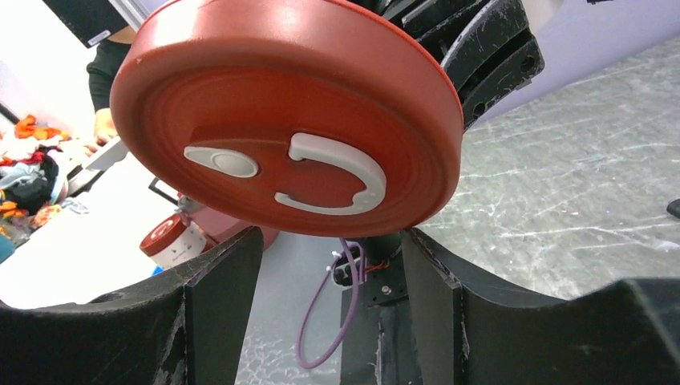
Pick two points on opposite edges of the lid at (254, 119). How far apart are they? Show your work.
Actual size ≈ 10.2 cm
Endpoints: (113, 119), (462, 119)
Size in the image = 462 - 113 = 349 px
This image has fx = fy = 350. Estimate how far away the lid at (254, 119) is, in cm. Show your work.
Depth = focal length × actual size / size in the image = 350 × 10.2 / 349 = 10.2 cm
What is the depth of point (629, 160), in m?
0.452
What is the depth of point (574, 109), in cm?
58.4
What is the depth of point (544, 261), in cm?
40.9
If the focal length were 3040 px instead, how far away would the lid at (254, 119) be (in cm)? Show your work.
Depth = focal length × actual size / size in the image = 3040 × 10.2 / 349 = 88.8 cm
